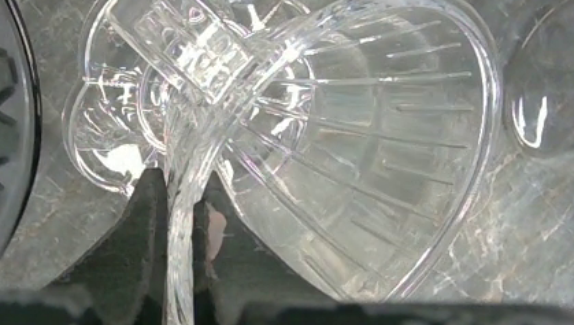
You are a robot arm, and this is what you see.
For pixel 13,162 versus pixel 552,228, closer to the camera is pixel 13,162.
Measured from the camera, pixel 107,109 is 0.198 m away.
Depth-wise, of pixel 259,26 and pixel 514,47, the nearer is pixel 259,26.
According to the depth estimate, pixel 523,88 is 0.297 m from the camera.
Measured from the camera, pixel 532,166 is 0.322 m away.
